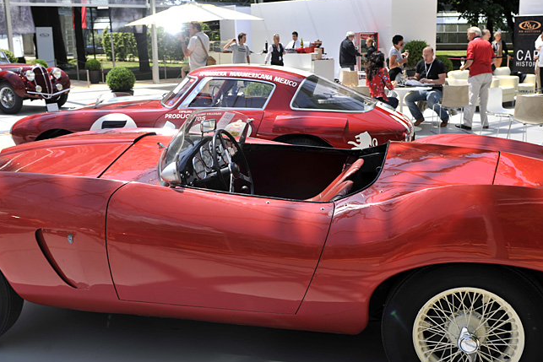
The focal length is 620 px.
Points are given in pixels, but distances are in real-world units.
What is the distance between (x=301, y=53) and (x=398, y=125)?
13.3 metres

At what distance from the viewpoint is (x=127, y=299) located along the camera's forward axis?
3.08 metres

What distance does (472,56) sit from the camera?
9.69m

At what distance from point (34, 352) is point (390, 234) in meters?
2.03

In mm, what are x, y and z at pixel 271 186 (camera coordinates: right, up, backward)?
(1, -31, -3926)

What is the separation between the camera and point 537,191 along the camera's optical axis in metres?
2.73

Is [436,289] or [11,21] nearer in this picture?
[436,289]

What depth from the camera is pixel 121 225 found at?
296 centimetres

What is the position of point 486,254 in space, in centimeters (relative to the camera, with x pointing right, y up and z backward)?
(89, -30, -254)

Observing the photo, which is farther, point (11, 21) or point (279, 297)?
point (11, 21)

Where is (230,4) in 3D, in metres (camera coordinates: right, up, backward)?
(-1.45, 6.33, -22.15)

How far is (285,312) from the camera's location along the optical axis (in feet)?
9.44

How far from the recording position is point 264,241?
110 inches

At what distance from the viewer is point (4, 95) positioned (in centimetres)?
1300

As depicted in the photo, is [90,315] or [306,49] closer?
[90,315]

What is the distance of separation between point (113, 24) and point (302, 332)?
59.9 feet

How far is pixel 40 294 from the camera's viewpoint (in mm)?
3219

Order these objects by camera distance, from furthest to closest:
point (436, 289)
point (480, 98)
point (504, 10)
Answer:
point (504, 10), point (480, 98), point (436, 289)

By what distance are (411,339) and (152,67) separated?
19182mm

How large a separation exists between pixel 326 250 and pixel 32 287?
1.55 metres

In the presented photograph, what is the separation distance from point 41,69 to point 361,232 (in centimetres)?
1185

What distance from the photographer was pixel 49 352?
3.37 metres

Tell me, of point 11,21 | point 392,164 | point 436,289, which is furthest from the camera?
point 11,21
